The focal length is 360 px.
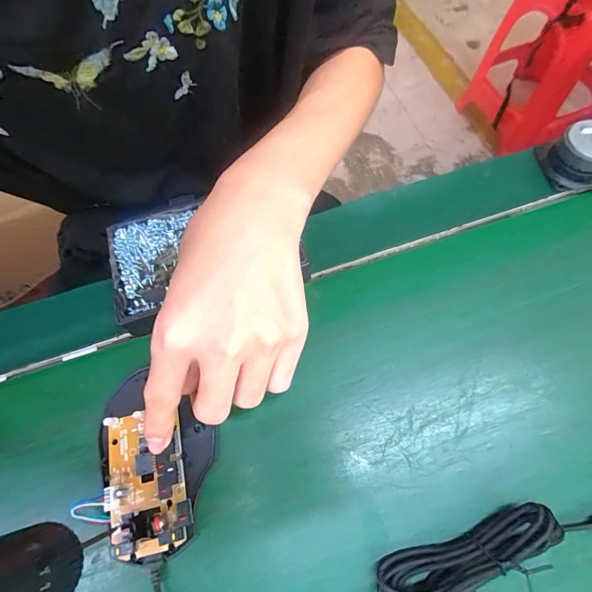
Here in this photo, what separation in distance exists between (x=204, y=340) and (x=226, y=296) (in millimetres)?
23

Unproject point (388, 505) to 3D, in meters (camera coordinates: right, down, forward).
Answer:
(0.055, 0.125, 0.210)

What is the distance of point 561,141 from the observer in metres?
0.284

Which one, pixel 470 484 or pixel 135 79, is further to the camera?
pixel 135 79

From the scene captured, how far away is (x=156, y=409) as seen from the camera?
191 mm

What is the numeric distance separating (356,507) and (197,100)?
12.09 inches

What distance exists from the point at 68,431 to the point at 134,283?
108 mm

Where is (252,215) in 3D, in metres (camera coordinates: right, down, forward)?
(-0.023, -0.043, 0.194)

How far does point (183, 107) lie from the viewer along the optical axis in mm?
282

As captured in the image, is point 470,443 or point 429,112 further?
point 429,112

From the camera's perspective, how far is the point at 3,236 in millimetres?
933

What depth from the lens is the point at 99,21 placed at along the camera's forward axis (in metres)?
0.205

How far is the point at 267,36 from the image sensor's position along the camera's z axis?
263mm

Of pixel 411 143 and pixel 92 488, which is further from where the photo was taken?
pixel 411 143

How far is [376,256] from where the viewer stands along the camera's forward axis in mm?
286

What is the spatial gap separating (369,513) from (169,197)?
32.3 cm

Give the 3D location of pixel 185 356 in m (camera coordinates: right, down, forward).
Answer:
(-0.053, 0.029, 0.172)

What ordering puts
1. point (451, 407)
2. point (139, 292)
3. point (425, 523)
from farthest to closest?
point (139, 292) → point (451, 407) → point (425, 523)

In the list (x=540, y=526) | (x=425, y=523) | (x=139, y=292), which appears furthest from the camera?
(x=139, y=292)

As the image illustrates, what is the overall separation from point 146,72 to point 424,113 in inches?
50.96

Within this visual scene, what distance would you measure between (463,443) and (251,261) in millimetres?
173

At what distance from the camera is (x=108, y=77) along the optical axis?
238mm

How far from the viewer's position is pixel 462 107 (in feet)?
4.348
